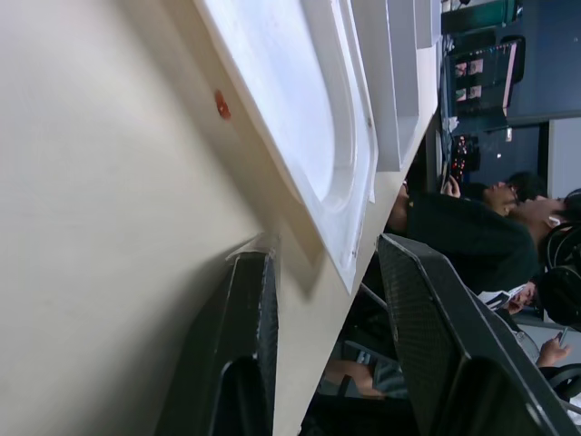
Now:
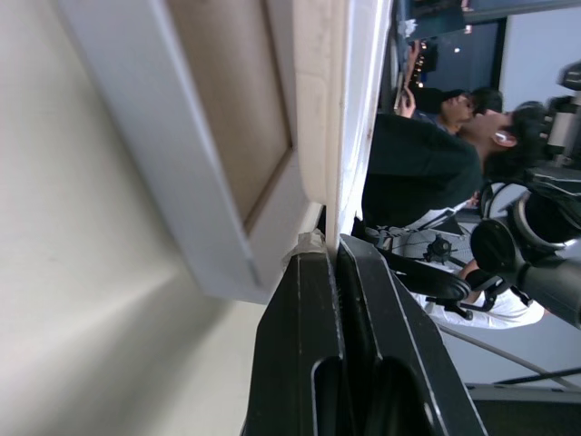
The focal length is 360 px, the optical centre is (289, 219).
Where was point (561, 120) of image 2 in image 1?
out of view
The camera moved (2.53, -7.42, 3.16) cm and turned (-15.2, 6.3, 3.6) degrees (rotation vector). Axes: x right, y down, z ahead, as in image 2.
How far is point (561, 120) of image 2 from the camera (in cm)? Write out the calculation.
Same point in image 1: out of view, so can't triangulate
Depth by eye: about 22.0 cm
